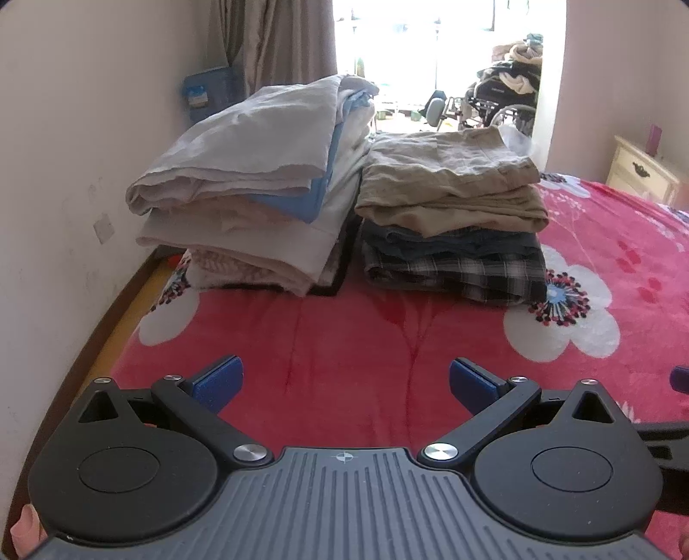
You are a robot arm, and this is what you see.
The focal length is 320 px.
> Next: the surface at column 105, row 127 or the surface at column 348, row 193, which is closer to the camera?
That's the surface at column 348, row 193.
> What's the distance to the surface at column 331, row 37 from the camera position? No need to be exact.
1.21 metres.
> Straight-line distance, the surface at column 331, row 37 to the surface at column 348, row 193? No need to be exact.
It comes to 1.34 metres.
